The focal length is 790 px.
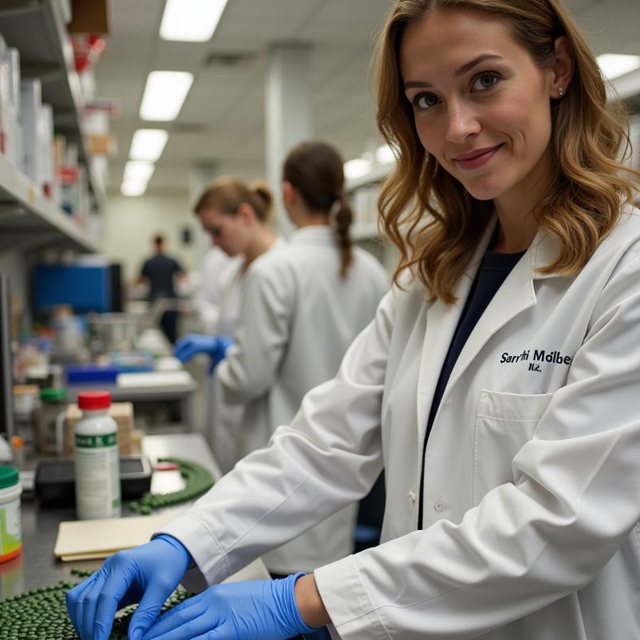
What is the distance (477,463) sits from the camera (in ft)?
3.29

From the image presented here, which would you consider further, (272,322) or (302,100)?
(302,100)

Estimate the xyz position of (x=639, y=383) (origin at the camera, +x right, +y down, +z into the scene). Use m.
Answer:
(0.35, 0.07, 0.85)

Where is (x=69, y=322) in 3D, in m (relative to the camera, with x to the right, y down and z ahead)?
(-1.25, 0.02, 3.98)

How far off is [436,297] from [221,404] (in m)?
2.05

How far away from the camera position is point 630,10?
4984mm

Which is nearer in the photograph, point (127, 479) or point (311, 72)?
point (127, 479)

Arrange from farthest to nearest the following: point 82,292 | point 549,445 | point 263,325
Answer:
point 82,292
point 263,325
point 549,445

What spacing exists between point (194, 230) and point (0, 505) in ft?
45.3

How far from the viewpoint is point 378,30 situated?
1234mm

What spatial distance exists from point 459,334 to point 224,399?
149 centimetres

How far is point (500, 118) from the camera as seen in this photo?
3.33 ft

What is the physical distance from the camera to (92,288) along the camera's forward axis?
16.2ft

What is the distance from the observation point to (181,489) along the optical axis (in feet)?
5.35

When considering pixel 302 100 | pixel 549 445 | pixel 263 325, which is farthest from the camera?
pixel 302 100

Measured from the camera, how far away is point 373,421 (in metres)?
1.25

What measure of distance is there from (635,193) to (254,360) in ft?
5.03

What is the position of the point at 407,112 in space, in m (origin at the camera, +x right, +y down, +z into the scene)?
(0.14, -0.32, 1.24)

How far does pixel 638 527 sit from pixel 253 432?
1.72m

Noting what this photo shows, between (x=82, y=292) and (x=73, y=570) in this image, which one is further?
(x=82, y=292)

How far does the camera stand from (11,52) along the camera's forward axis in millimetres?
1784

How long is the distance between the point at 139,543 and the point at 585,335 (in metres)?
0.77

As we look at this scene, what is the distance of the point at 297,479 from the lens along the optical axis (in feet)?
3.84
